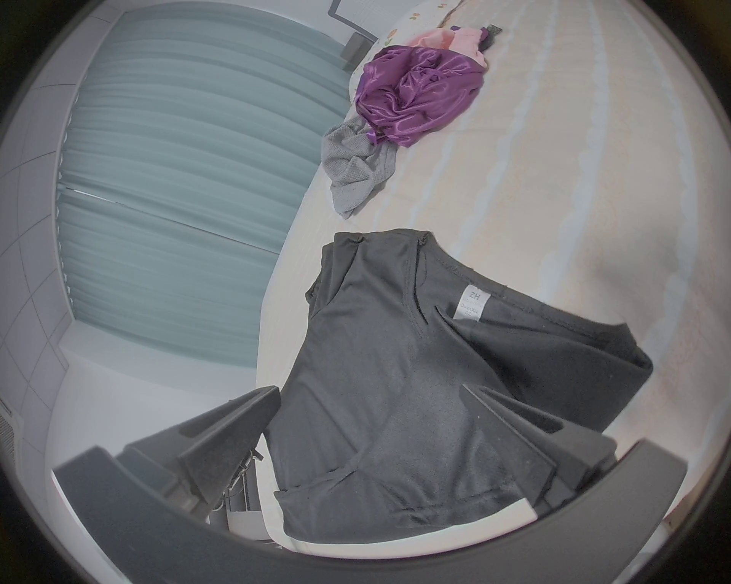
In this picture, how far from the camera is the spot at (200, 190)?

108.4 centimetres

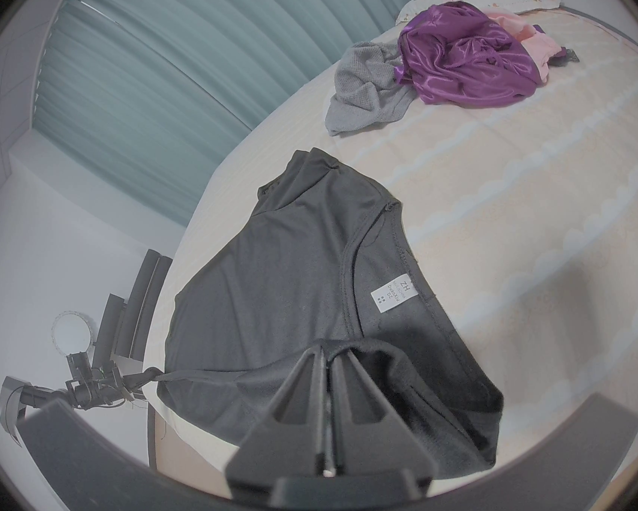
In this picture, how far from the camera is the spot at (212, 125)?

125.9 centimetres

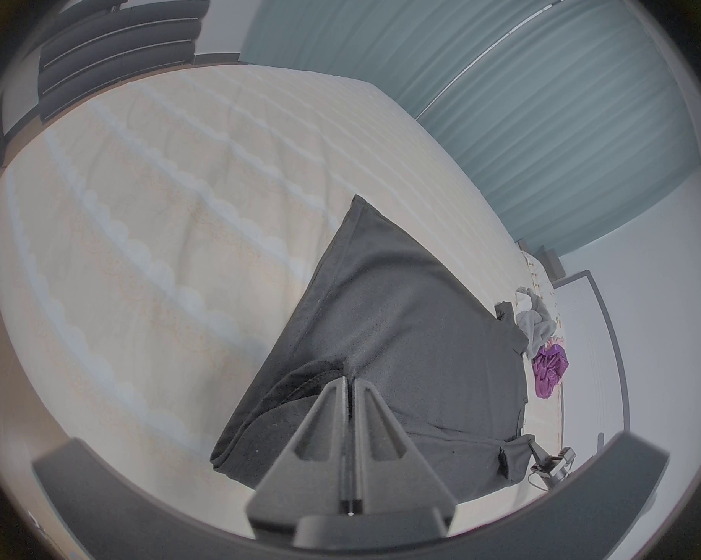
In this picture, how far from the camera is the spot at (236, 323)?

12.7 centimetres

